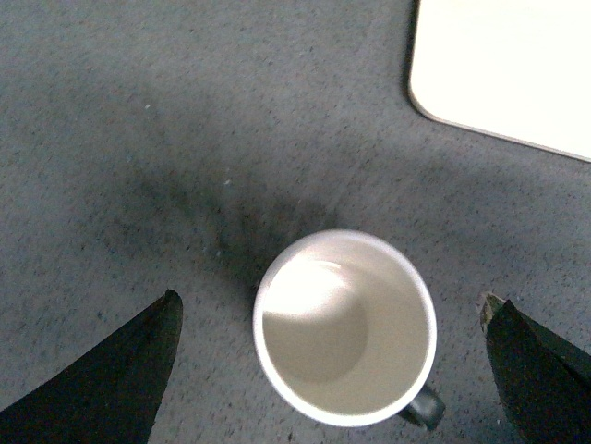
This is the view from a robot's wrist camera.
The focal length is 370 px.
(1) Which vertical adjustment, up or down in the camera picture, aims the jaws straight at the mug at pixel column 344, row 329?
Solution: down
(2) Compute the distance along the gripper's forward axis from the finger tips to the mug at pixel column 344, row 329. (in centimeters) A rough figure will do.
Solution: approximately 10 cm
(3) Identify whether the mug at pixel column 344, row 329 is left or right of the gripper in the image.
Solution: right
